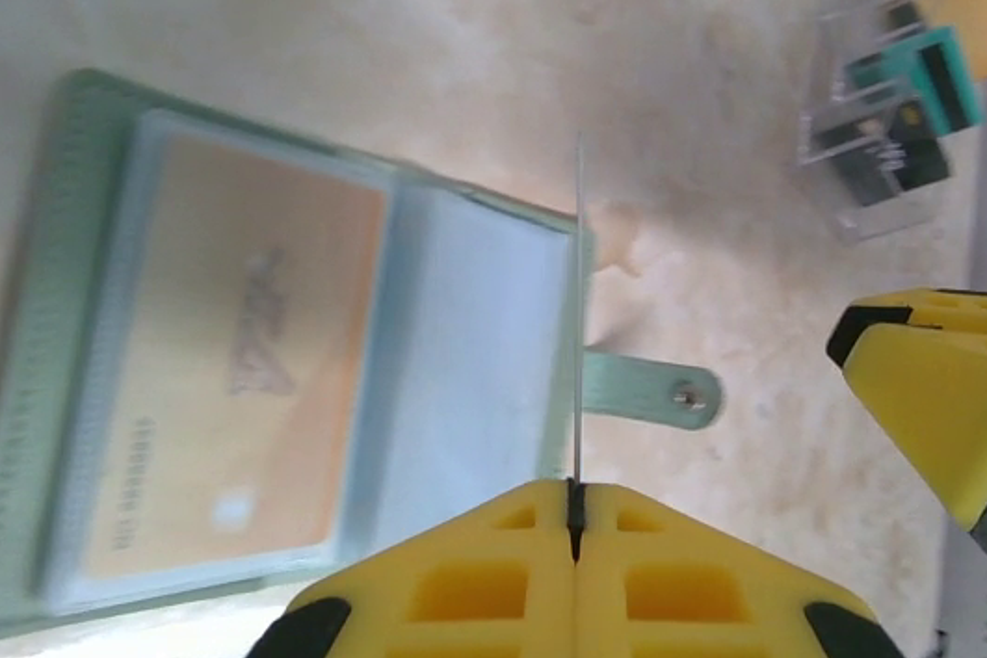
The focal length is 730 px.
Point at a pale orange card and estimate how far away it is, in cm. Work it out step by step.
Pixel: (242, 359)
Endpoints: (205, 563), (280, 160)
Size in the image = √((280 − 205)² + (563 − 160)²) = 410 px
Physical size ≈ 8.8 cm
Distance = focal length × physical size / size in the image = 730 × 8.8 / 410 = 15.7 cm
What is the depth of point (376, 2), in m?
0.19
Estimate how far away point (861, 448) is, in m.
0.49
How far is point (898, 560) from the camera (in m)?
0.57
